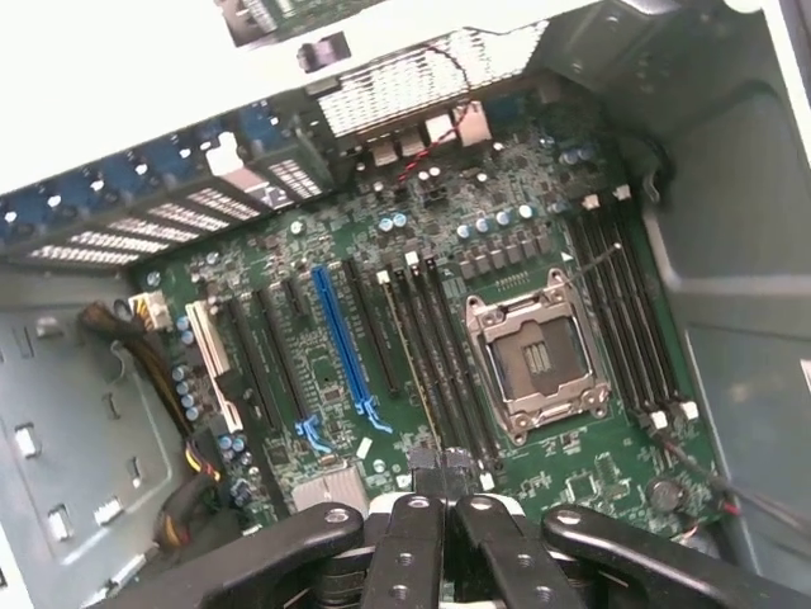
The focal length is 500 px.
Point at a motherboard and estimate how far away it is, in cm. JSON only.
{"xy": [465, 301], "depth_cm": 32.6}
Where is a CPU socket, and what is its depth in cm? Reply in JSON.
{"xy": [534, 341], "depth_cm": 32.4}
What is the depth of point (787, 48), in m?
0.171
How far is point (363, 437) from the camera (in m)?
0.331
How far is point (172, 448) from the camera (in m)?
0.315
